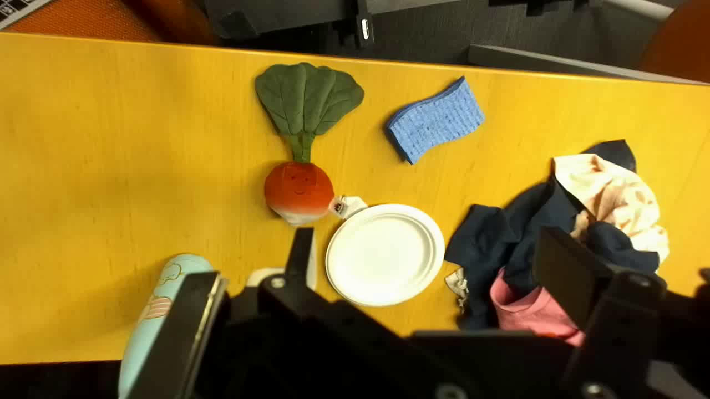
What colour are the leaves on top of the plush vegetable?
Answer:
The leaves are dark green.
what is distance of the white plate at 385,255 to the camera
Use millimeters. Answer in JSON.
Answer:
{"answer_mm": 598}
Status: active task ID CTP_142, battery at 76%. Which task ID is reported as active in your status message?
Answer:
CTP_142
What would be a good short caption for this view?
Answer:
A plush vegetable, a plate, a sponge and some crumpled fabric lie on a table.
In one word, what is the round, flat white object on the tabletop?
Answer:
Plate
